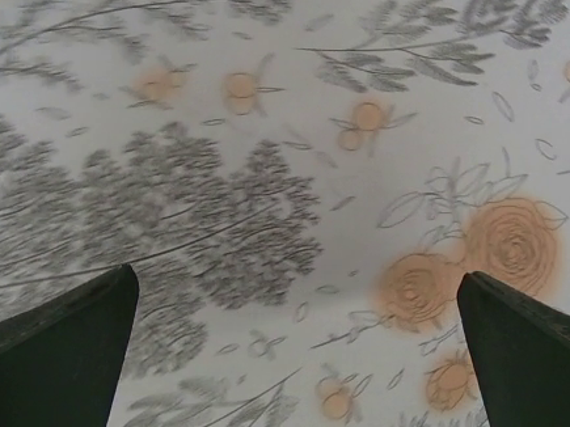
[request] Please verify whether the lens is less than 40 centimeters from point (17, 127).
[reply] yes
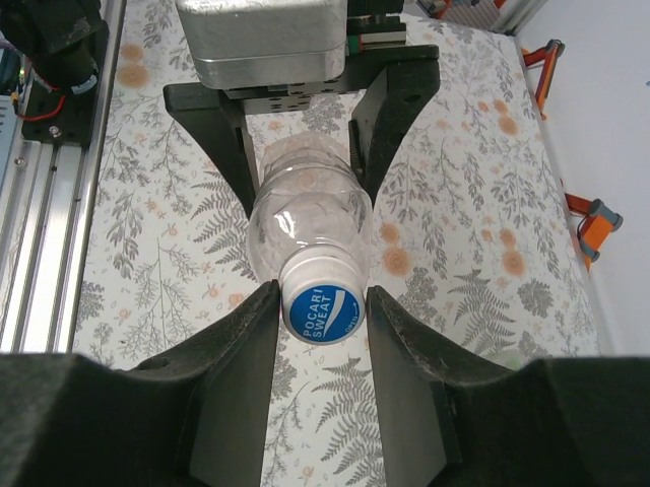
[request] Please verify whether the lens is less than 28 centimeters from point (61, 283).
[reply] no
